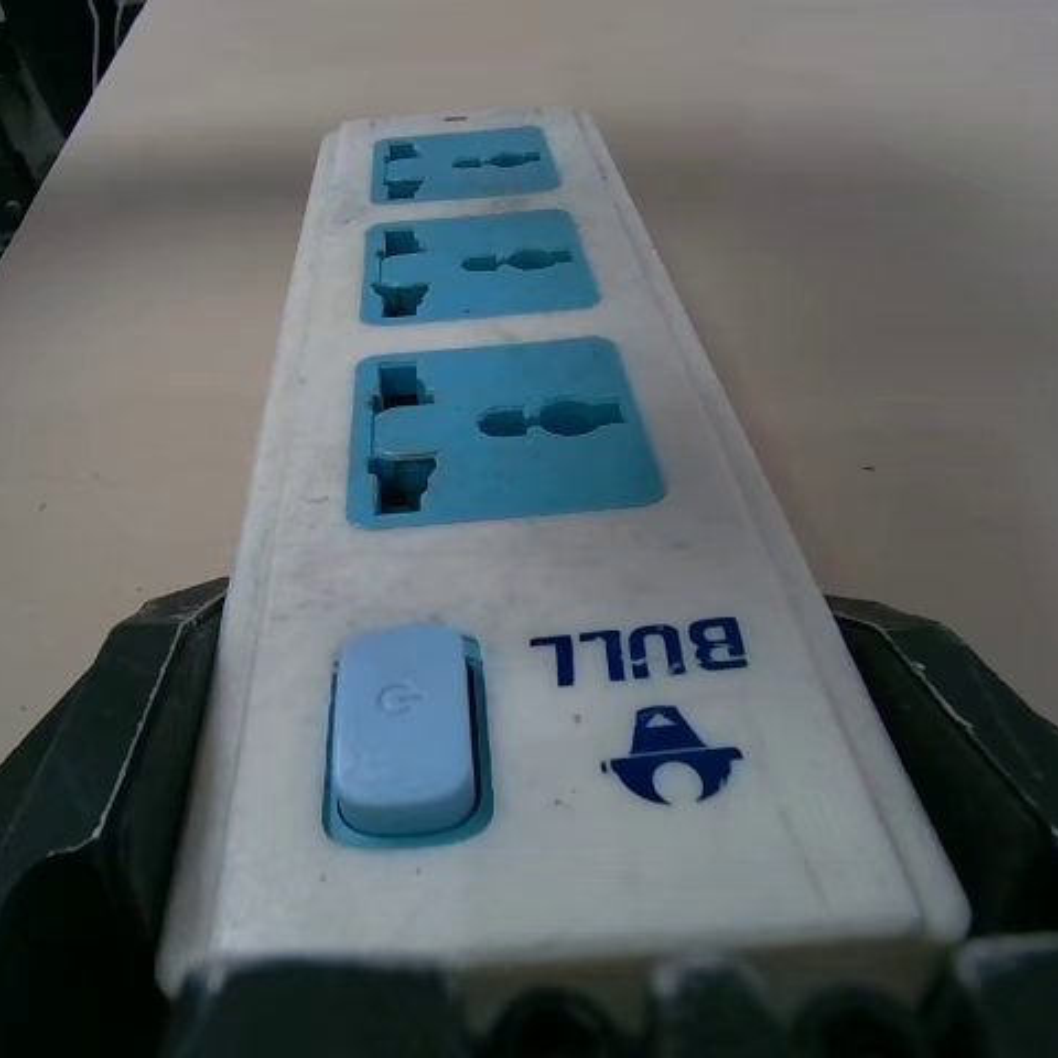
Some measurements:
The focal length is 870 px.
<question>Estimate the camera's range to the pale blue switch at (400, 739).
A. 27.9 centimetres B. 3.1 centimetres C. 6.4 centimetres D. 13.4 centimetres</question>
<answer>C.</answer>
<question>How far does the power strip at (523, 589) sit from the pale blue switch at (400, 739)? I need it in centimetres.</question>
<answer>1.9 centimetres</answer>
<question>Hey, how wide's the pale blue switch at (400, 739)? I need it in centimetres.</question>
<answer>1.0 centimetres</answer>
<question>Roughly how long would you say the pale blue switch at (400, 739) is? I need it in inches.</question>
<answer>0.6 inches</answer>
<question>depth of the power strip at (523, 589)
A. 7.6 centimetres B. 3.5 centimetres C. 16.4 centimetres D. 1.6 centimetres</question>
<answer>A.</answer>
